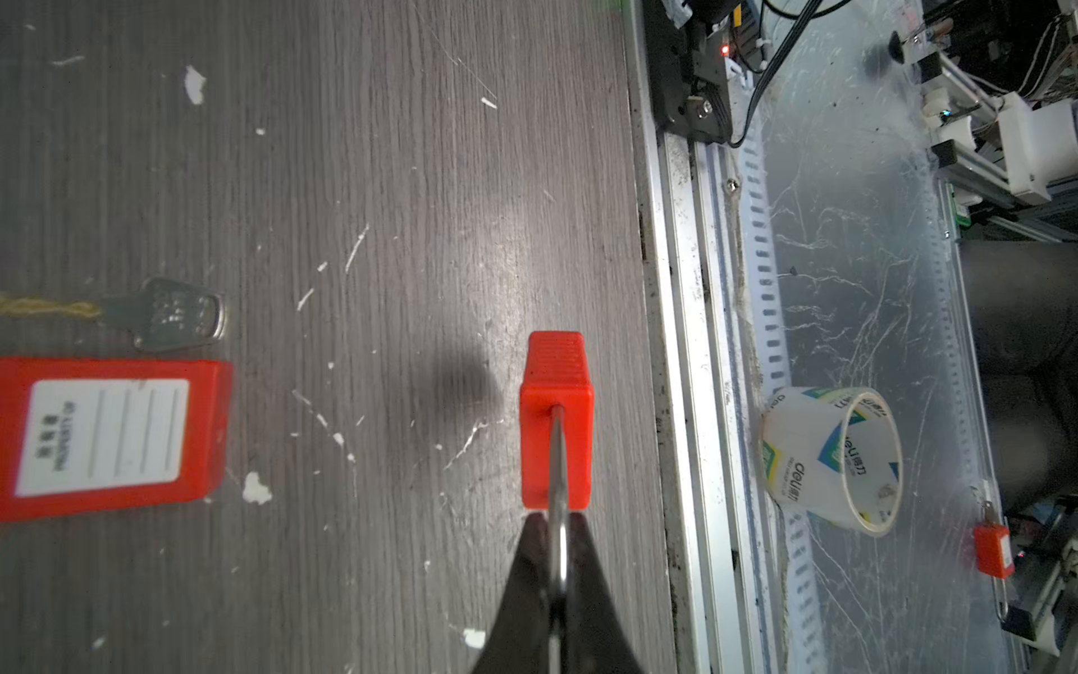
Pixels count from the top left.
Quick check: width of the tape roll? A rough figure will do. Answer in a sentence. From the image, the width of the tape roll is estimated at 10 cm.
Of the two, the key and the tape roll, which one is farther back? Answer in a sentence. When the key and the tape roll are compared by camera distance, the farther is the tape roll.
